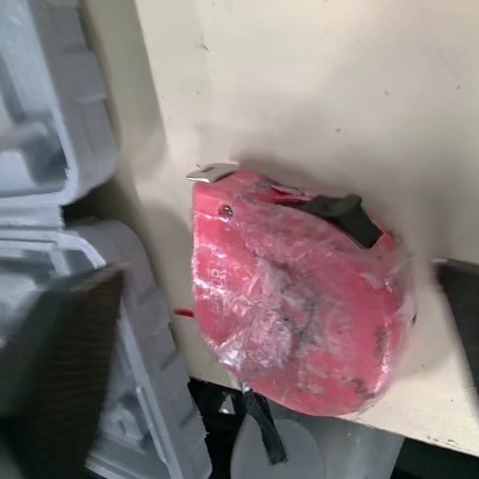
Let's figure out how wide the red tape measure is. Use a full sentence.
From the image, the width of the red tape measure is estimated at 2.1 in.
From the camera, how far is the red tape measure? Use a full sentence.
The red tape measure appears at a camera distance of 4.0 in.
